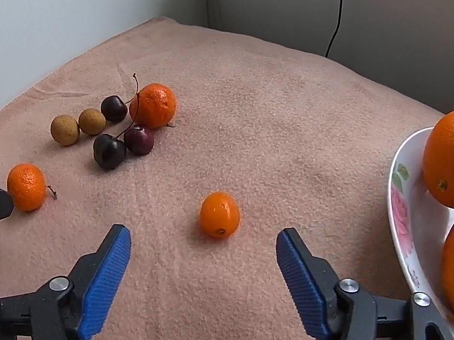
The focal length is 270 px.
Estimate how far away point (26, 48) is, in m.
0.27
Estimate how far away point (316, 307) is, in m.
0.07
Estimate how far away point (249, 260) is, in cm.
14.7
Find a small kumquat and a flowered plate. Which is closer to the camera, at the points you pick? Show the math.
Small kumquat: at (219, 214), depth ~ 15.1 cm
Flowered plate: at (404, 217), depth ~ 12.6 cm
Depths: 12.6 < 15.1
Answer: flowered plate
